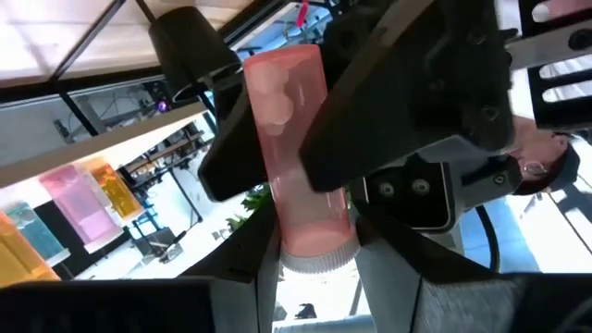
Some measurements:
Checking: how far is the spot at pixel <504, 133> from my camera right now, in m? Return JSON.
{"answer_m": 0.097}
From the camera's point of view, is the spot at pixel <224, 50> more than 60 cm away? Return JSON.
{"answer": false}
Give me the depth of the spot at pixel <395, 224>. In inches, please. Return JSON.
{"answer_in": 3.3}
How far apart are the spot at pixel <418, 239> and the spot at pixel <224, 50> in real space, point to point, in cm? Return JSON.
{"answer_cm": 41.8}
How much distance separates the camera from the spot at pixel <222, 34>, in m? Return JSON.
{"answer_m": 0.571}
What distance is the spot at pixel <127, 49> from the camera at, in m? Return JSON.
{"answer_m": 0.441}
